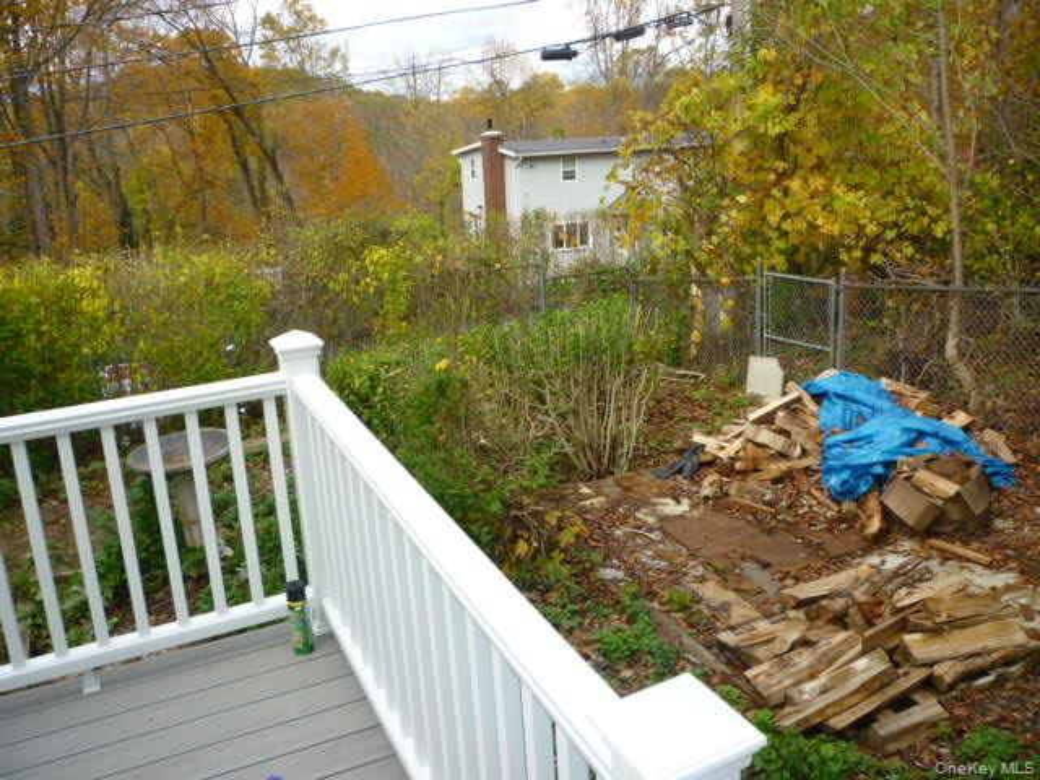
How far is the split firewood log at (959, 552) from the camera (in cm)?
465.7
